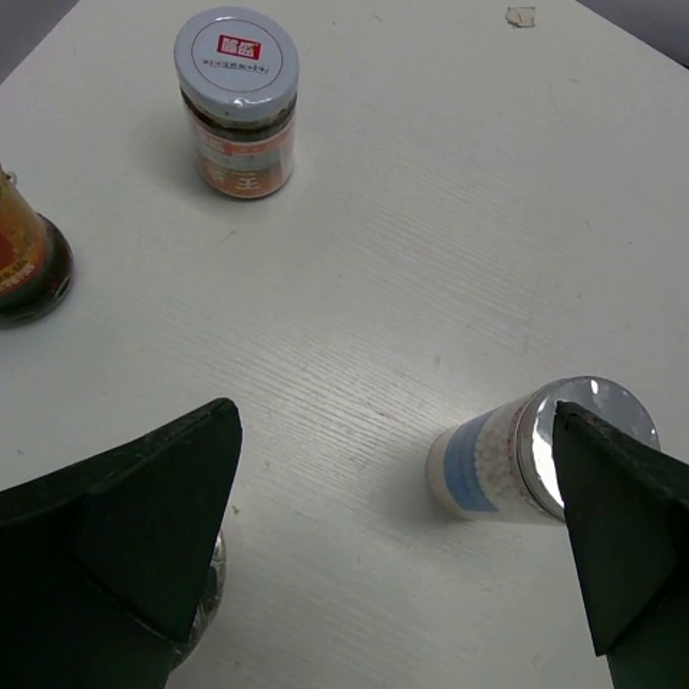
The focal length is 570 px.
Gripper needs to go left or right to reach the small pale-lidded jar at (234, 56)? Left.
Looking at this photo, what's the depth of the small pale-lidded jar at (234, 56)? Roughly 28.2cm.
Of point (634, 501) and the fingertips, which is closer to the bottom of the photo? Point (634, 501).
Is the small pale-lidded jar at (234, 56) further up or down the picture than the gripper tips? Up.
